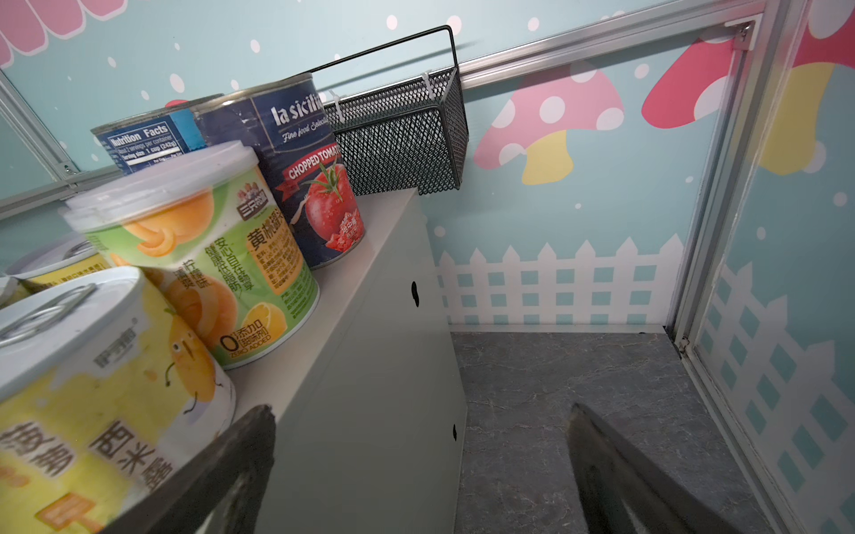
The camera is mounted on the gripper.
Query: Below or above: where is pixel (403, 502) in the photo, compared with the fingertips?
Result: In the photo, pixel (403, 502) is below the fingertips.
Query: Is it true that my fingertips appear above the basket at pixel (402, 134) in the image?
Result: No.
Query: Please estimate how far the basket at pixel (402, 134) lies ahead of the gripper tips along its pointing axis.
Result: It's 0.249 m.
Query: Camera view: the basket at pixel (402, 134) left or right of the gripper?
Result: From what I can see, left.
